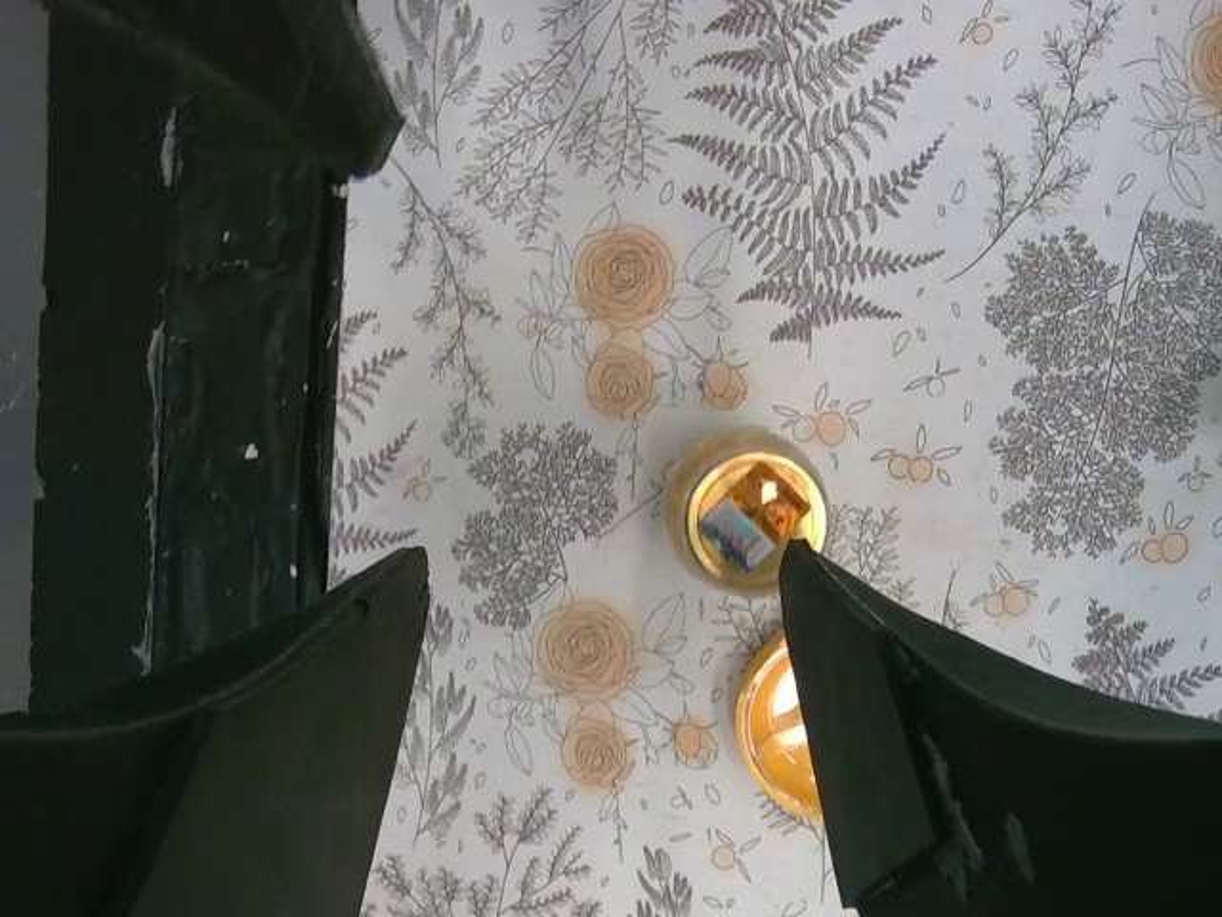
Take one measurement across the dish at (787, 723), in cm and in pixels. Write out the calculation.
Actual size ~ 5.7 cm
Opposite edges: (754, 656), (787, 809)
Size in the image = sqrt((787 - 754)**2 + (809 - 656)**2) = 157 px
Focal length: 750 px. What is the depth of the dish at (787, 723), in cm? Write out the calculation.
Distance from the camera = focal length * actual size / size in the image = 750 * 5.7 / 157 = 27.2 cm
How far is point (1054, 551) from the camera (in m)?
0.28
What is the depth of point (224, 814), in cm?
7.2
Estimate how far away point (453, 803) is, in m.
0.30
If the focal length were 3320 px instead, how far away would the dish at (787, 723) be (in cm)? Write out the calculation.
Distance from the camera = focal length * actual size / size in the image = 3320 * 5.7 / 157 = 120.5 cm
